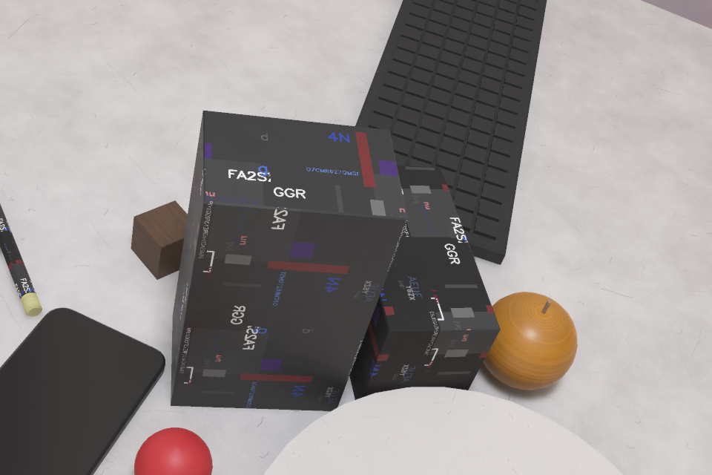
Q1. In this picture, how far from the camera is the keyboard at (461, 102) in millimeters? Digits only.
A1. 786

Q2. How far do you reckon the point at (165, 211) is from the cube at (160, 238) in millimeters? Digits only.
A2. 23

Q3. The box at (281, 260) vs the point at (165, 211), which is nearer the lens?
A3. box at (281, 260)

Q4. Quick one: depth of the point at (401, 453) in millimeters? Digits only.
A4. 552

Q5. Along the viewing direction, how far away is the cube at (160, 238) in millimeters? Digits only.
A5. 595

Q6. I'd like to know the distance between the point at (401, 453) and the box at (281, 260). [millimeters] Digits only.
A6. 150

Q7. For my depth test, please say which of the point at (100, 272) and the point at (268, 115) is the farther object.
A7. point at (268, 115)

